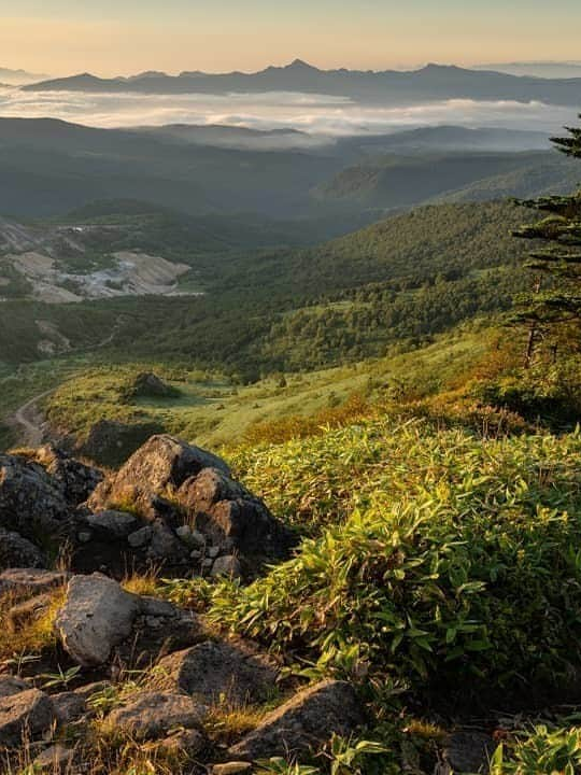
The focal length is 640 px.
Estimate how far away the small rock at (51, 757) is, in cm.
575.8
